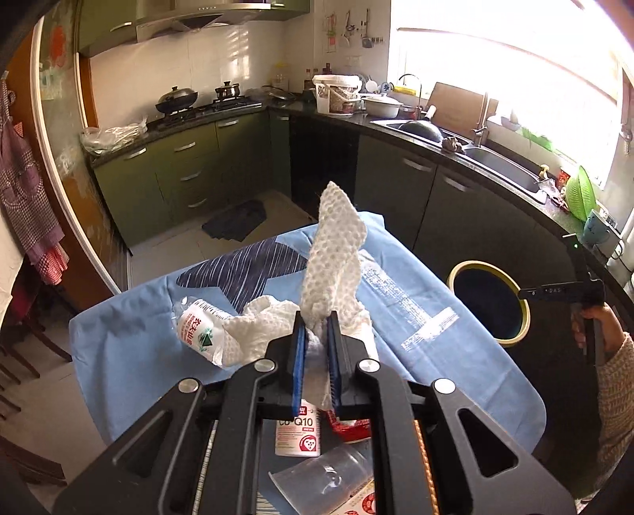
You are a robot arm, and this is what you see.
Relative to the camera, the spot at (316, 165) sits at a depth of 1325 millimeters.
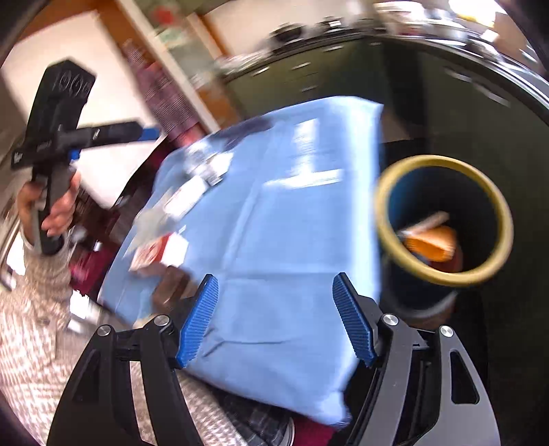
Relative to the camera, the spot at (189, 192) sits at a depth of 383 millimeters.
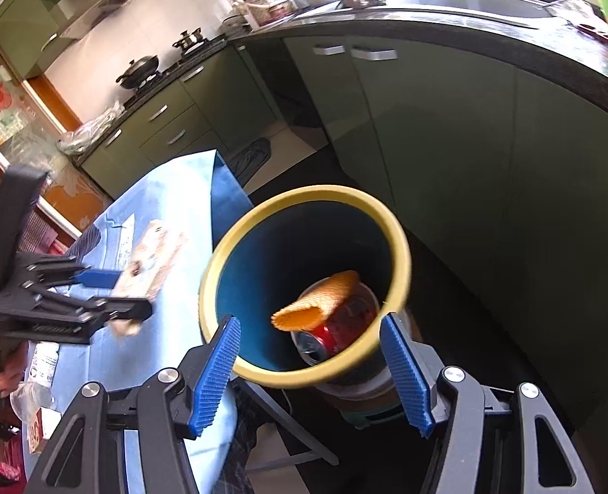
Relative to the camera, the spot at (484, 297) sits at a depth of 647 millimeters.
